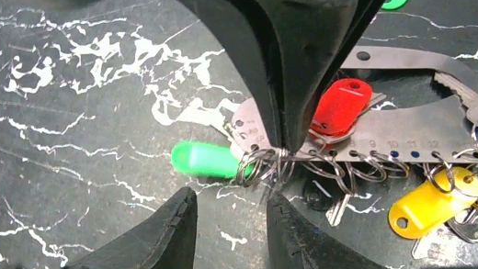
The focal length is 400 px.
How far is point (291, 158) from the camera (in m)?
0.217
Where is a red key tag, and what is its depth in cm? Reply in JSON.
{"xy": [345, 100], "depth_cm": 20.0}
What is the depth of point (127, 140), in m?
0.267
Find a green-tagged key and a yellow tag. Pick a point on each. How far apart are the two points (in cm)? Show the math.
Green-tagged key: at (199, 158), depth: about 22.5 cm
Yellow tag: at (426, 207), depth: about 20.5 cm
Offset across the image: about 12.2 cm
Depth offset = 22.5 - 20.5 = 2.0 cm
Total distance = sqrt(offset across the image^2 + depth offset^2) = sqrt(12.2^2 + 2.0^2) = 12.4 cm
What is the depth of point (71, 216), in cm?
26.0
